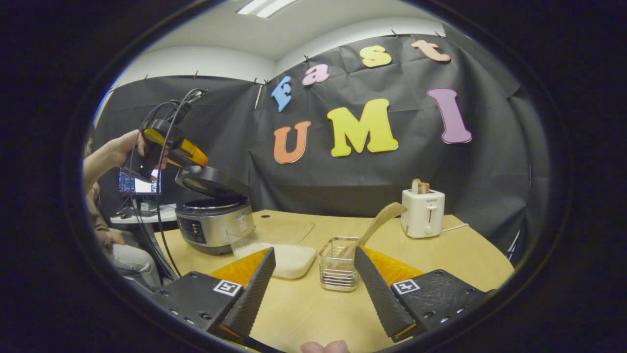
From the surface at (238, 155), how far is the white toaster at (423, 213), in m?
1.364 m.
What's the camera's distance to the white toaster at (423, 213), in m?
0.410 m.
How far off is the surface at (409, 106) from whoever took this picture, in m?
0.545 m.
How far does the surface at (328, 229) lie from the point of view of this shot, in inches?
26.2 in.
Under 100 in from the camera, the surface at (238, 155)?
Yep.
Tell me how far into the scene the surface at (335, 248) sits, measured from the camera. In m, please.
0.320 m.
